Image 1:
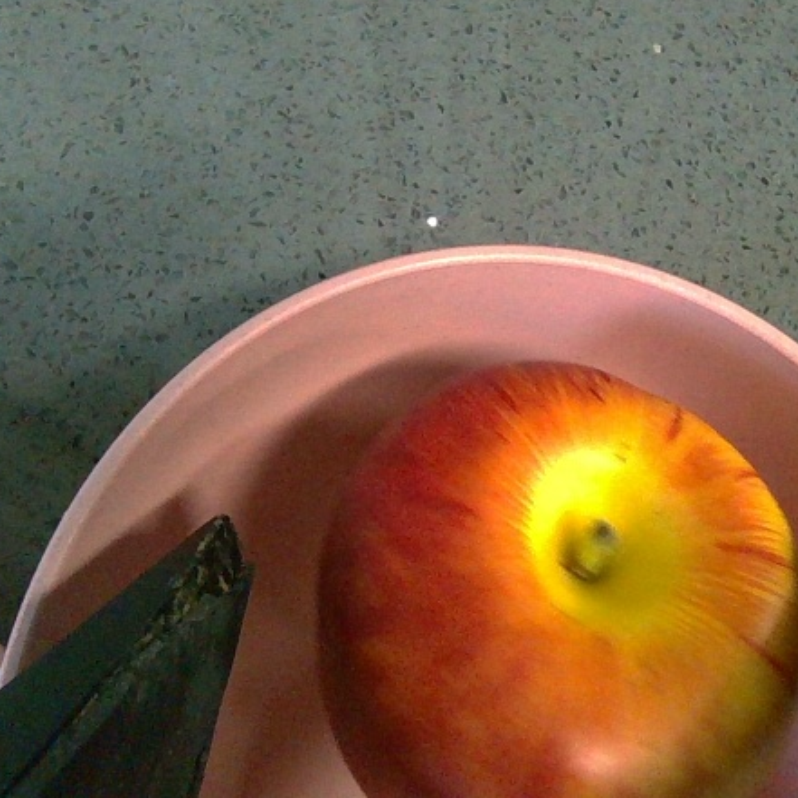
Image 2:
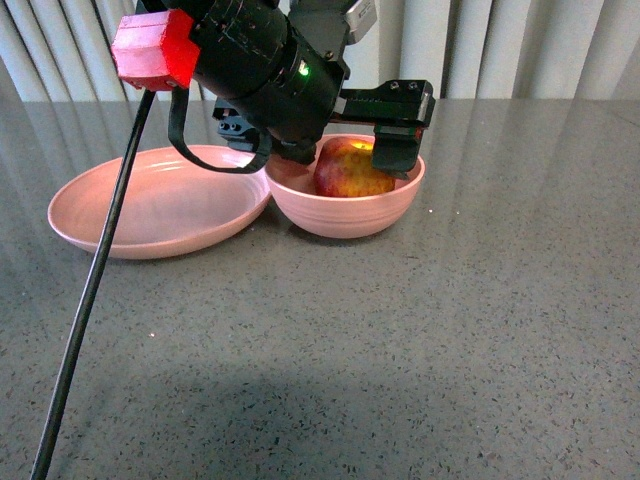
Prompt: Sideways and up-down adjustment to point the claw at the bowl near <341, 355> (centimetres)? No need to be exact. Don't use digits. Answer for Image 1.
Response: Left three centimetres; up one centimetre

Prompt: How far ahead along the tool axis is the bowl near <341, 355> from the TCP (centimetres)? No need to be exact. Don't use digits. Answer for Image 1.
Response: Three centimetres

